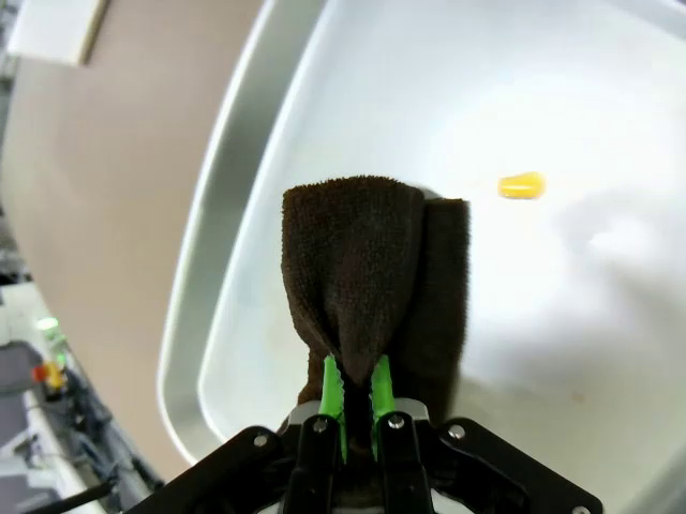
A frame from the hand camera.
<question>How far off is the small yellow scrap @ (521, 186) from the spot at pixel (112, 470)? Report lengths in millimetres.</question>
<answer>Looks like 935 millimetres.</answer>
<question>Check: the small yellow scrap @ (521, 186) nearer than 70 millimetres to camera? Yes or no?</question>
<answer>No.</answer>
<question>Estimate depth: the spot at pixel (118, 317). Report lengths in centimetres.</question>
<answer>It's about 31.0 centimetres away.</answer>
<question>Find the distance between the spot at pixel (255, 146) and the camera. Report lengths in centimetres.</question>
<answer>Around 19.3 centimetres.</answer>
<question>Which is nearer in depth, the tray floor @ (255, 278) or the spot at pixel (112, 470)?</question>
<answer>It looks like the tray floor @ (255, 278) is nearer.</answer>
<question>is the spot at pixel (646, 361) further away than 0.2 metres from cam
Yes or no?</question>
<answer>No.</answer>
